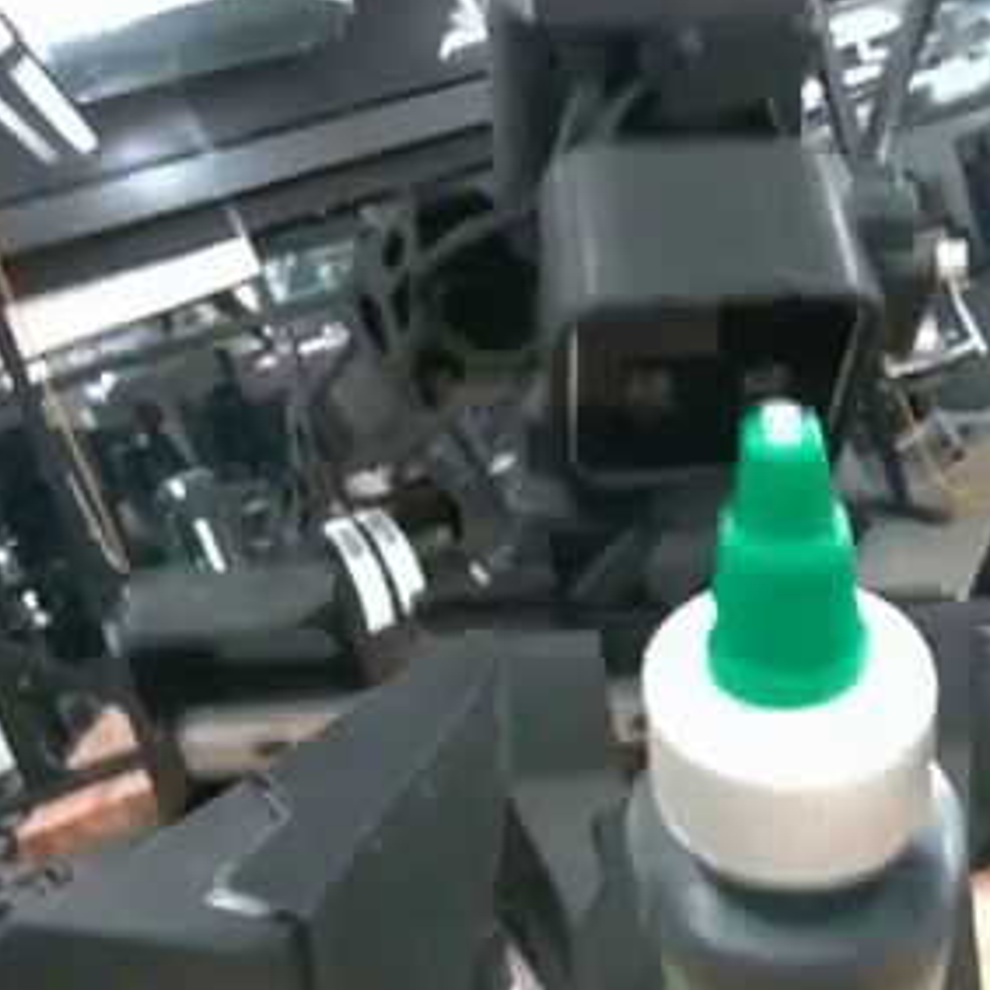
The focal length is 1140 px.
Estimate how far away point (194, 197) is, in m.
4.051
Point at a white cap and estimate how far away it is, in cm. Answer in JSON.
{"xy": [788, 785], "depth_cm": 9.3}
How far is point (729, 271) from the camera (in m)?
0.155
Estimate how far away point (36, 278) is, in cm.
390.6
